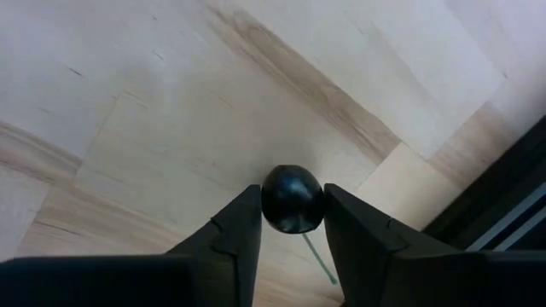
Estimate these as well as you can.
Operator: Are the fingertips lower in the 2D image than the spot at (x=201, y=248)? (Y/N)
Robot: N
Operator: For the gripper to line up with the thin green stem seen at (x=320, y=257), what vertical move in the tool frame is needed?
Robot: Down: 0.04 metres
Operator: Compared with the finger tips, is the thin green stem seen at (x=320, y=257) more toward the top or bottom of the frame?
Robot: Bottom
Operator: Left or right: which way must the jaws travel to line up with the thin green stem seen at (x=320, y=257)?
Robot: Right
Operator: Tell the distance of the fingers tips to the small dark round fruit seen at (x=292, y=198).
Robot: 0.01 metres
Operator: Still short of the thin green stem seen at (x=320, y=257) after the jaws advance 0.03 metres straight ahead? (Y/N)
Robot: N
